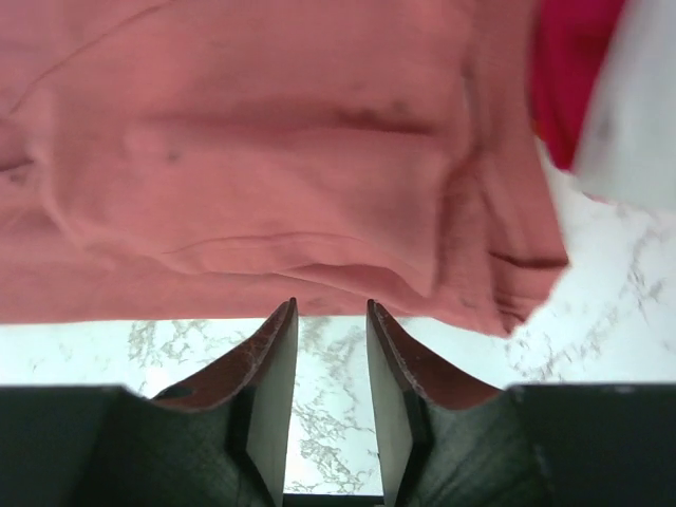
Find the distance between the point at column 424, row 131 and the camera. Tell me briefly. Roughly 18.0 centimetres.
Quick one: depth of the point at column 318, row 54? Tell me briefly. I'd say 18.5 centimetres.
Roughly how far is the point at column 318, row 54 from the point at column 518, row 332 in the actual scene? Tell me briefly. Just about 18.5 centimetres.
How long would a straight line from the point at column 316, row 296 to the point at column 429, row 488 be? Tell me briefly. Approximately 17.4 centimetres.
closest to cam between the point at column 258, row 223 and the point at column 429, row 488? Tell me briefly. The nearer one is the point at column 429, row 488.
